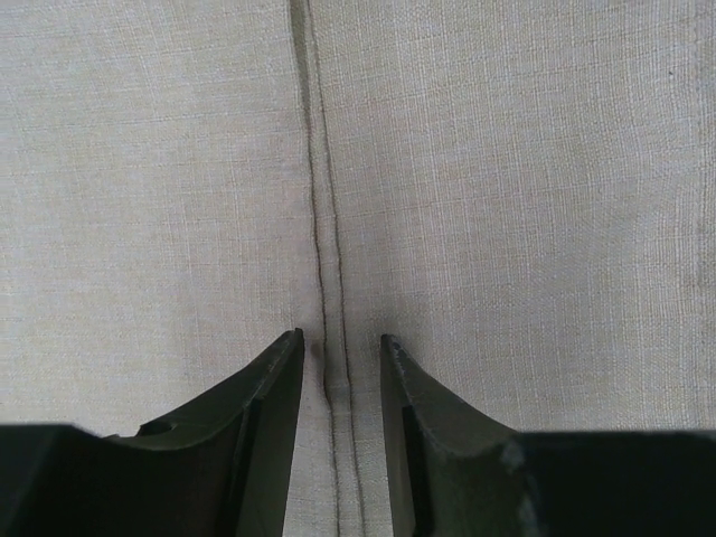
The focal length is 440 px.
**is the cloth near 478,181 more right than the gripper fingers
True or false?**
true

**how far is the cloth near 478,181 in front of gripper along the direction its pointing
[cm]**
about 3.3 centimeters

